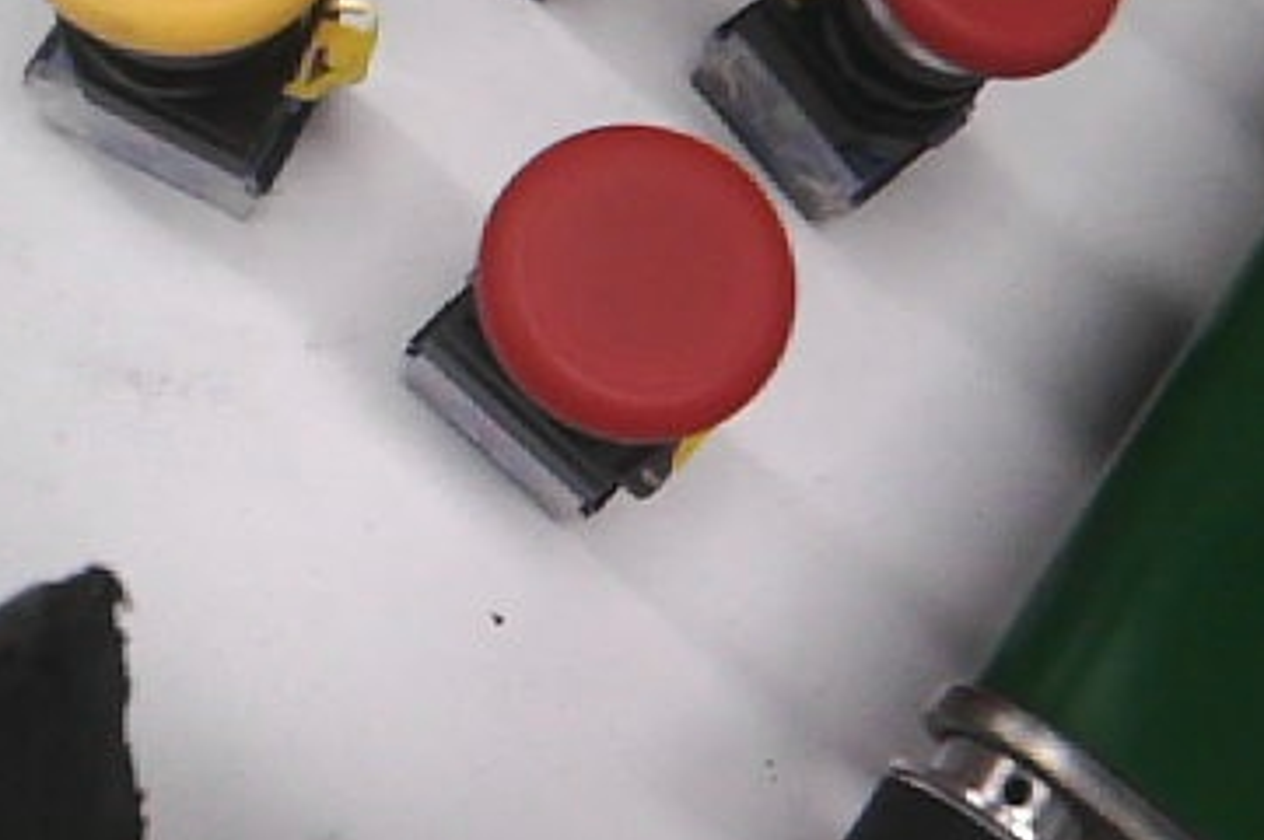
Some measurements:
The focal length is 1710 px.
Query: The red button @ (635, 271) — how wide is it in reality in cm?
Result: It's about 3.7 centimetres across.
